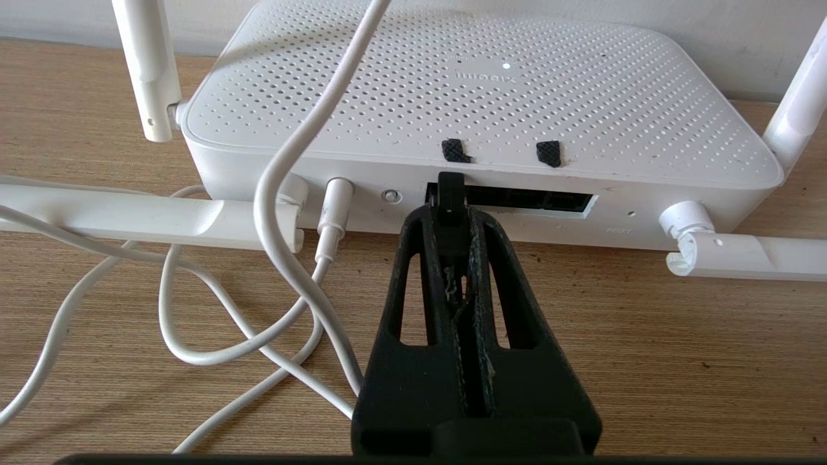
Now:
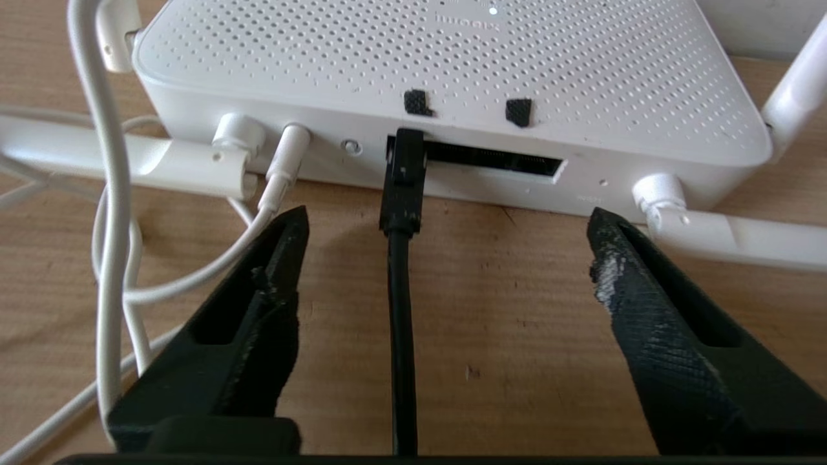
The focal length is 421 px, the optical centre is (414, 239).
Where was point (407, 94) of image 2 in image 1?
[444, 143]
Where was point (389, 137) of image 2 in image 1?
[429, 184]
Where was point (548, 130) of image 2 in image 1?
[578, 168]
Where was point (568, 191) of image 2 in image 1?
[598, 224]
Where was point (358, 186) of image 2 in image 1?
[397, 234]
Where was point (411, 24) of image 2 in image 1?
[436, 82]
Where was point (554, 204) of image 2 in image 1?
[584, 238]
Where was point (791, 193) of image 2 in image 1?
[799, 212]
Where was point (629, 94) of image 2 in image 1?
[645, 131]
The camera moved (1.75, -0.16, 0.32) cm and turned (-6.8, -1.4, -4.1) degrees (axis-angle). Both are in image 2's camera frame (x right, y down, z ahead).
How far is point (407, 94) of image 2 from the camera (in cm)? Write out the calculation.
Same point in image 1: (444, 143)
Lens distortion: small
With the camera's turn undone = (444, 143) rotated by (6.8, 1.4, 4.1) degrees = (464, 91)
Shift in x = 464 − 407 = 57 px
Pixels from centre = 464 − 414 = 50 px
Depth = (focal length × move right − pixels from centre × move ahead) ÷ shift = (421 × 1.75 − 50 × 0.32) ÷ 57 = (736.75 − 16) ÷ 57 = 720.75 ÷ 57 = 12.6 cm
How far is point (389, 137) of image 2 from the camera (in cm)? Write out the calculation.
Same point in image 1: (429, 184)
Lens distortion: small
With the camera's turn undone = (429, 184) rotated by (6.8, 1.4, 4.1) degrees = (446, 134)
Shift in x = 446 − 389 = 57 px
Pixels from centre = 446 − 414 = 32 px
Depth = (focal length × move right − pixels from centre × move ahead) ÷ shift = (421 × 1.75 − 32 × 0.32) ÷ 57 = (736.75 − 10.24) ÷ 57 = 726.51 ÷ 57 = 12.7 cm
